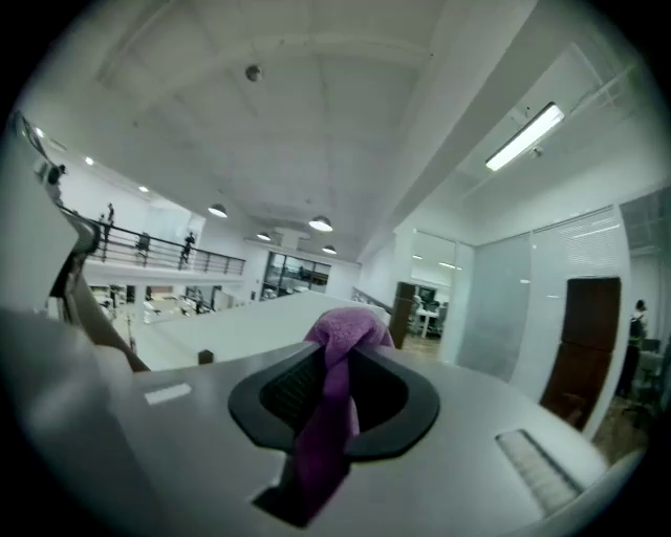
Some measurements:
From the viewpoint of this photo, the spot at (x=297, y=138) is 2.5 m away.
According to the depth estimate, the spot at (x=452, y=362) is 2.2 m from the camera.
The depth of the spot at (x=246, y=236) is 7.1 m.
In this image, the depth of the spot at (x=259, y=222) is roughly 6.9 m.
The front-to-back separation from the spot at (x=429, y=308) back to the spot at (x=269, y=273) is 3.1 m.
